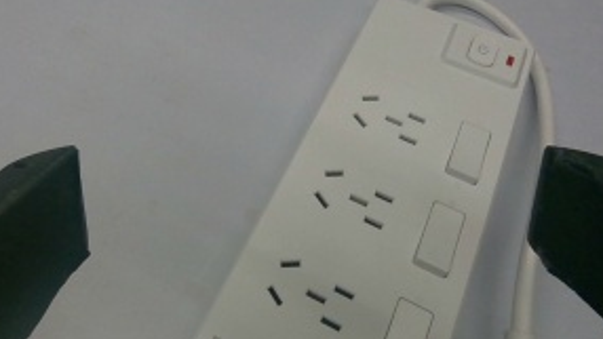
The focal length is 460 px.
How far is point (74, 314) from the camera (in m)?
0.197
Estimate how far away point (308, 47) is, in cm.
26.8
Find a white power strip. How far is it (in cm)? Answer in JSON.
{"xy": [365, 228], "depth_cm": 19.0}
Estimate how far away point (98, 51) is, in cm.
26.8
